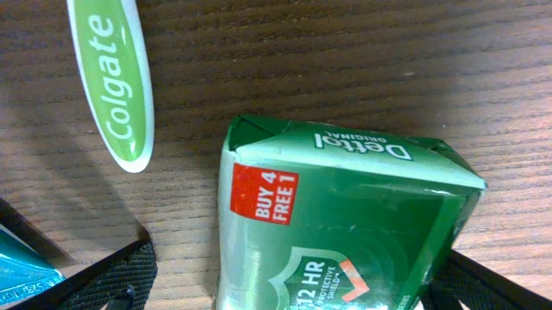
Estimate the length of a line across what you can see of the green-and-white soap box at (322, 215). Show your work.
Actual span ≈ 5.2 cm
Opposite edges: (219, 212), (466, 221)
Span in the image = √((466 - 219)² + (221 - 212)²) = 247 px
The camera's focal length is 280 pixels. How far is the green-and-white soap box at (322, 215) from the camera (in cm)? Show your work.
Distance from the camera = focal length × actual span / span in the image = 280 × 5.2 / 247 = 5.9 cm
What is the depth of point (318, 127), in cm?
6.7
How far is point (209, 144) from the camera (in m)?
0.076
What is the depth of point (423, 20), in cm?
6.3
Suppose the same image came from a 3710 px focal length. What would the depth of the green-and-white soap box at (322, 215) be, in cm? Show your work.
Distance from the camera = focal length × actual span / span in the image = 3710 × 5.2 / 247 = 78.1 cm
